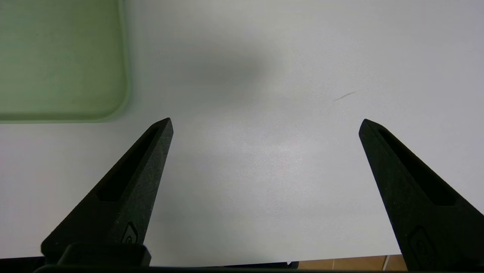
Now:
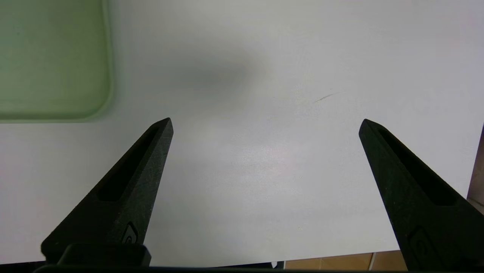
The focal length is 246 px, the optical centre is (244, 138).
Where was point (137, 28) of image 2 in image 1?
[153, 28]
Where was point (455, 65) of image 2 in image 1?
out of view
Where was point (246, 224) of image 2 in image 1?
[260, 223]
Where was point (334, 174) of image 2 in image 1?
[351, 174]
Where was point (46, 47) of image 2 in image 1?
[66, 48]
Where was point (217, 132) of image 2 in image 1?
[231, 131]
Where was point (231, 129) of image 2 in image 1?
[246, 129]
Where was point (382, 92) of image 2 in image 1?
[403, 90]
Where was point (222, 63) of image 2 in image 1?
[237, 62]
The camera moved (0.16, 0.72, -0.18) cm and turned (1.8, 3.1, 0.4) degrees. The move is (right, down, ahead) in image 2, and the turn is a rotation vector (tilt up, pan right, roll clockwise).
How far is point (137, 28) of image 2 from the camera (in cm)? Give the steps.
In image 1: (153, 28)
Lens distortion: small
Without the rotation = (153, 28) rotated by (-1.8, -3.1, -0.4) degrees = (138, 36)
Parallax in y = 36 - 28 = 8 px, too small to triangulate
Depth: about 21.4 cm
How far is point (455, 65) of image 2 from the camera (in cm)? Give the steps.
In image 1: out of view, so can't triangulate
Depth: about 26.3 cm
